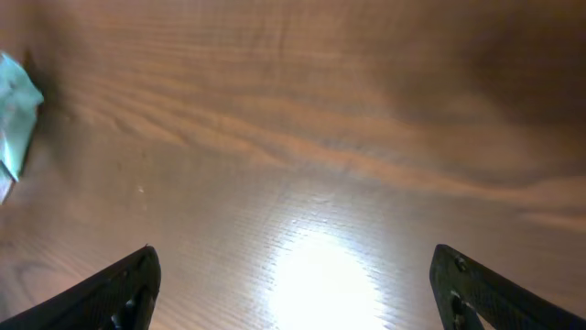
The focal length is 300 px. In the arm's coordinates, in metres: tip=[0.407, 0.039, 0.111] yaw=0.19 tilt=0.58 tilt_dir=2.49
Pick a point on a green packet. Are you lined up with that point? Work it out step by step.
Green packet: at (21, 96)
Going straight down, the gripper lands at: (360, 214)
Error right in the picture ~ -0.394 m
Error up in the picture ~ 0.109 m
Picture right, in the arm's axes = (cos(yaw), sin(yaw)) = (cos(0.19), sin(0.19)) = (0.982, 0.189)
Picture up, in the arm's axes = (-sin(yaw), cos(yaw)) = (-0.189, 0.982)
Move = error right * picture right + error up * picture up = -0.394 * (0.982, 0.189) + 0.109 * (-0.189, 0.982) = (-0.408, 0.033) m
Target = tip + move = (0.407, 0.039) + (-0.408, 0.033) = (-0.001, 0.072) m
Length of the move = sqrt((-0.408)**2 + 0.033**2) = 0.409 m
Lined up (within 0.02 m)? 0.409 >= 0.02, so no
